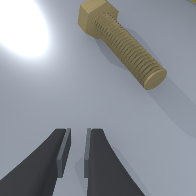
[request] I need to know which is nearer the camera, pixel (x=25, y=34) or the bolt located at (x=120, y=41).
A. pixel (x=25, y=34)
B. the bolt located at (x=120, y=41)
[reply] B.
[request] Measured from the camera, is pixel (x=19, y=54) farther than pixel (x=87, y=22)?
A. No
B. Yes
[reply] B.
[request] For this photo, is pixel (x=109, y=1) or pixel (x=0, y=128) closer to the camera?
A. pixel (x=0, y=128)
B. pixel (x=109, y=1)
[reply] A.
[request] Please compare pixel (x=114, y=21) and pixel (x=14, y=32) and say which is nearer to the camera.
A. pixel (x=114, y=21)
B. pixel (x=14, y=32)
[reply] A.
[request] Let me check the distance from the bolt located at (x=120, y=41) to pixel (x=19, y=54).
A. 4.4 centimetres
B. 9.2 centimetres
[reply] B.
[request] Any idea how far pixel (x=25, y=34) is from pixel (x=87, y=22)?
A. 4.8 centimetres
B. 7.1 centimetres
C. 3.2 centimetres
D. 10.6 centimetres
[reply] B.
